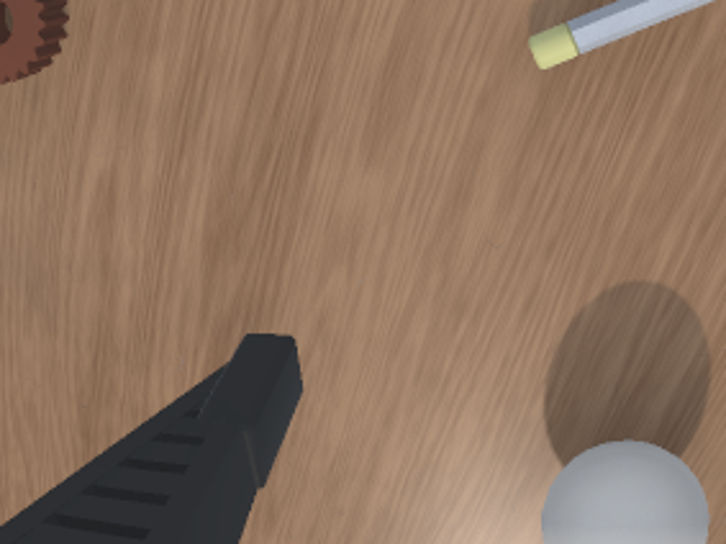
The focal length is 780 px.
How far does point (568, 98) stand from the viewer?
0.217 metres

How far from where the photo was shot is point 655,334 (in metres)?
0.244

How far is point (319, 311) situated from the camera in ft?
0.859

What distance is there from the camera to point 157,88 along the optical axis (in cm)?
24.0

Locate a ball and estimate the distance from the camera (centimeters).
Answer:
[624,522], 21.8 centimeters

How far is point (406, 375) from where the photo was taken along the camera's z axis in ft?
0.874

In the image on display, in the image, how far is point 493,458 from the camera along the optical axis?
0.275 metres

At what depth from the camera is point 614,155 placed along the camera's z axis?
0.222m

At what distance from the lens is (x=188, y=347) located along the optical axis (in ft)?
0.913
